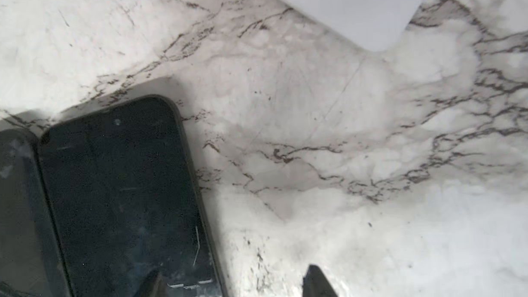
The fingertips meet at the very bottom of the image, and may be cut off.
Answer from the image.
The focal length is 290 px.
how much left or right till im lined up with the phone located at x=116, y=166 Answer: Left by 4.8 cm
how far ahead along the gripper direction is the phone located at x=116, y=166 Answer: 5.0 cm
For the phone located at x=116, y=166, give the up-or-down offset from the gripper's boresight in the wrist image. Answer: Up by 1.1 cm
